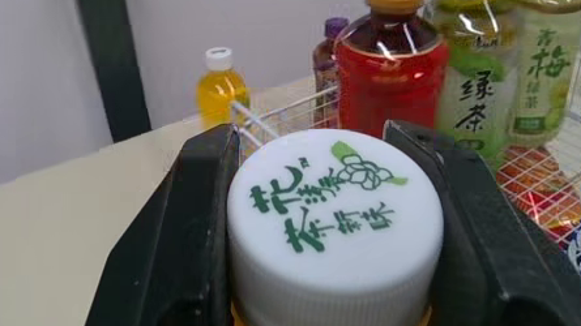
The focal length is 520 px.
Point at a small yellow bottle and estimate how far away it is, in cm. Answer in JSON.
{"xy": [337, 218], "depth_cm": 7.0}
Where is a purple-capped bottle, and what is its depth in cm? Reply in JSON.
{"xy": [320, 67], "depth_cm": 52.5}
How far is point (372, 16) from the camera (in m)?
0.279
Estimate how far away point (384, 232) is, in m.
0.068
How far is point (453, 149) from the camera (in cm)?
8.1
